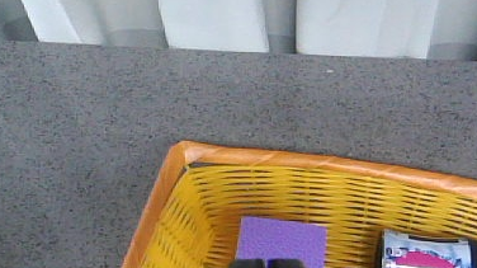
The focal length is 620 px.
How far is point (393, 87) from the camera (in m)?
0.583
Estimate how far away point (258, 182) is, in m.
0.477
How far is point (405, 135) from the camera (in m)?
0.554
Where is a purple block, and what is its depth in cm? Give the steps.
Pixel: (267, 238)
Opposite edges: (238, 246), (324, 258)
Size in the image = √((324 − 238)² + (258 − 246)²) = 87 px
Actual size ≈ 5.8 cm
Distance from the camera = focal length × actual size ÷ size in the image = 620 × 5.8 ÷ 87 = 41.3 cm
